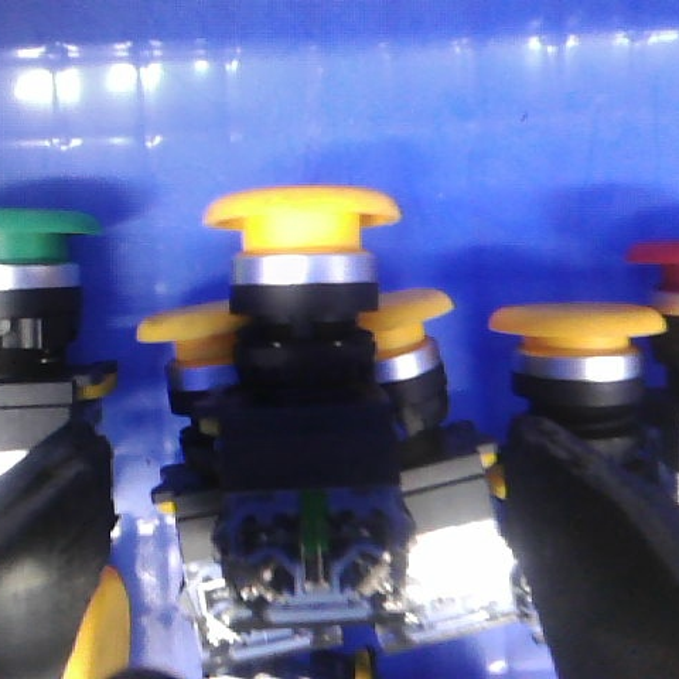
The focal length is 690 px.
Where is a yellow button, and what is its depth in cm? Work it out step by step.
Pixel: (309, 219)
Edges: (204, 221), (399, 217)
Apparent size = √((399 − 204)² + (221 − 217)²) = 195 px
Real size ≈ 3.8 cm
Depth = focal length × real size / apparent size = 690 × 3.8 / 195 = 13.4 cm
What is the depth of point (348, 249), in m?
0.13
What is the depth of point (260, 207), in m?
0.13
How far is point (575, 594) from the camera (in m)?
0.09
